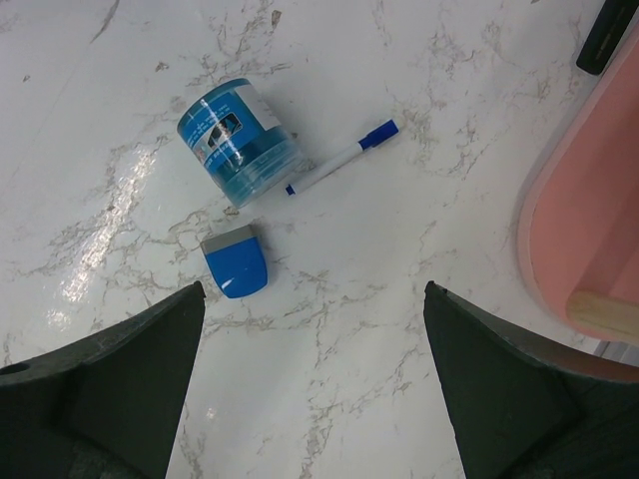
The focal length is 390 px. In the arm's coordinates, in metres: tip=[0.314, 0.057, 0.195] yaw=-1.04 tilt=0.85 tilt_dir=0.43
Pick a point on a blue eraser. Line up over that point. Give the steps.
Blue eraser: at (234, 254)
Where the gripper would land: (291, 260)
Gap right in the image ≈ -0.045 m
Gap up in the image ≈ 0.007 m
Image right, in the arm's axes = (cos(yaw), sin(yaw)) = (cos(-1.04), sin(-1.04)) = (0.506, -0.862)
Image up, in the arm's axes = (-sin(yaw), cos(yaw)) = (0.862, 0.506)
Move = gap right × image right + gap up × image up = -0.045 × (0.506, -0.862) + 0.007 × (0.862, 0.506) = (-0.017, 0.042) m
Target = tip + move = (0.314, 0.057) + (-0.017, 0.042) = (0.297, 0.099) m
Distance to move = √((-0.017)² + 0.042²) = 0.045 m
Lined up to begin with (within 0.02 m)? 0.045 ≥ 0.02, so no
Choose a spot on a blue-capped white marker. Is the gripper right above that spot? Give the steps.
Blue-capped white marker: at (389, 129)
Where the gripper would land: (291, 260)
Gap right in the image ≈ 0.081 m
Gap up in the image ≈ 0.108 m
Image right, in the arm's axes = (cos(yaw), sin(yaw)) = (cos(-1.04), sin(-1.04)) = (0.506, -0.862)
Image up, in the arm's axes = (-sin(yaw), cos(yaw)) = (0.862, 0.506)
Move = gap right × image right + gap up × image up = 0.081 × (0.506, -0.862) + 0.108 × (0.862, 0.506) = (0.134, -0.015) m
Target = tip + move = (0.314, 0.057) + (0.134, -0.015) = (0.448, 0.042) m
Distance to move = √(0.134² + (-0.015)²) = 0.135 m
Lined up (within 0.02 m)? 0.135 ≥ 0.02, so no
